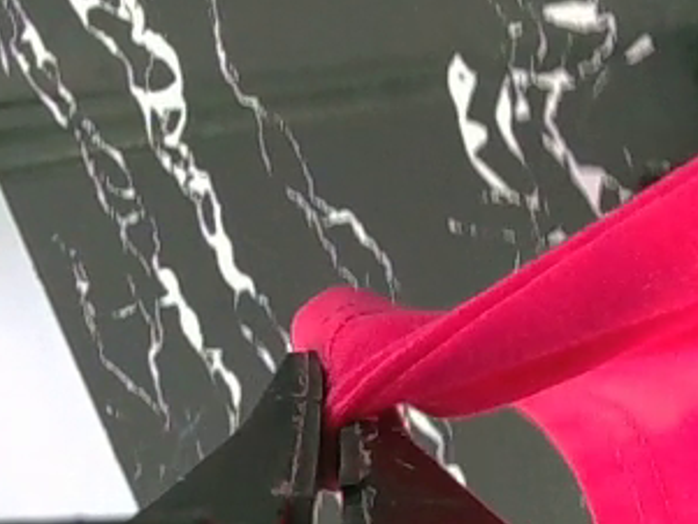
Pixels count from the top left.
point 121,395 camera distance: 13.7 in
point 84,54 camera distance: 12.3 in
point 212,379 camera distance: 12.1 in
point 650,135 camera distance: 7.4 in
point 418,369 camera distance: 5.1 in
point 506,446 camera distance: 9.2 in
